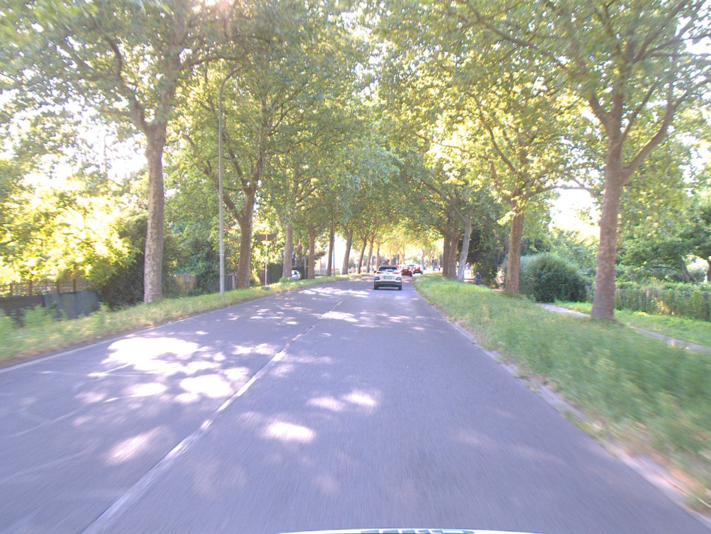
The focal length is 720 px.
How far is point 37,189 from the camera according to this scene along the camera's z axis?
27.7 metres

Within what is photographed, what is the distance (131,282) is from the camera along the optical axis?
1527 inches

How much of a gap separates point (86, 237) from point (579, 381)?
2871 centimetres

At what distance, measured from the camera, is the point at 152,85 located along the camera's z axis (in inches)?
757

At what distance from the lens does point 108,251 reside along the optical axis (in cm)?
3321

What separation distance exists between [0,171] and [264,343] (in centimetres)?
1821

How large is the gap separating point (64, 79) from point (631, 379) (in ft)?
58.3

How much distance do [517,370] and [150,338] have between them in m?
7.66

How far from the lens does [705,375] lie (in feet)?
21.8

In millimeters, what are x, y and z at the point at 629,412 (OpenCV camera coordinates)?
(2594, 1307, 6715)

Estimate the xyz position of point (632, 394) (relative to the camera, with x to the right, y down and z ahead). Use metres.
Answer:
(2.68, 1.18, 6.88)

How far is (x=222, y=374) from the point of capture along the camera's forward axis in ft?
32.7

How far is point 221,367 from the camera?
10616 millimetres

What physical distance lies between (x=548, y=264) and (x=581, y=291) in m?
2.81

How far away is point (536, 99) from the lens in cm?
2309

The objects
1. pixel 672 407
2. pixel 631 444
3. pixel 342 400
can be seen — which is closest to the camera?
pixel 631 444

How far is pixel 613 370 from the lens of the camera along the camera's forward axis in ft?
23.7

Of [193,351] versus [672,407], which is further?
[193,351]

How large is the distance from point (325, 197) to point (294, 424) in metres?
46.8

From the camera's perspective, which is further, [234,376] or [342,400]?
[234,376]

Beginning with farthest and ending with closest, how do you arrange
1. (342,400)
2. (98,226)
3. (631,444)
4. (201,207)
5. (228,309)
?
1. (201,207)
2. (98,226)
3. (228,309)
4. (342,400)
5. (631,444)

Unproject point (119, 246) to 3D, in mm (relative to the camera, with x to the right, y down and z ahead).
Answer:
(-10594, -891, 32617)

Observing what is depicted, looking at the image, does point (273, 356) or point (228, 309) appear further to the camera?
point (228, 309)
